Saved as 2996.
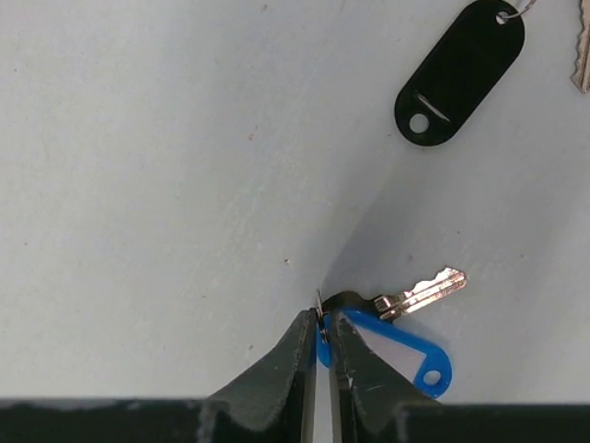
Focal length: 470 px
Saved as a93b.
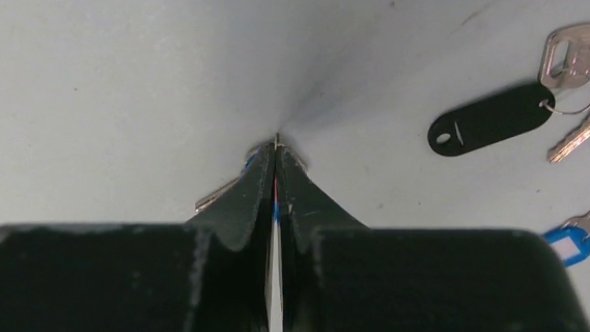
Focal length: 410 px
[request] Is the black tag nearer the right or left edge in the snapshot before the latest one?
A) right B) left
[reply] A
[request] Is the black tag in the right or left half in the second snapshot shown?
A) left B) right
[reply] B
